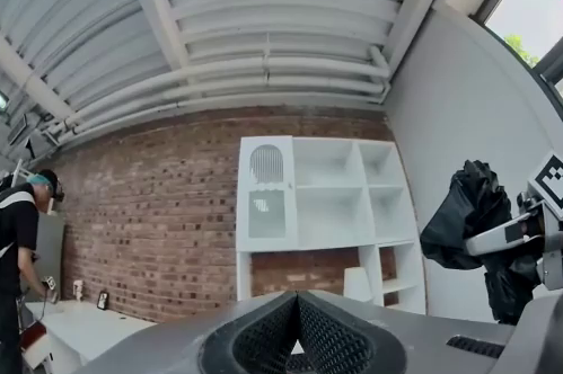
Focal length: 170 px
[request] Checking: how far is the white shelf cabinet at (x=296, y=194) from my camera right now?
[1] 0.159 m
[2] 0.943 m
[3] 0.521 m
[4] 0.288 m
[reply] [2]
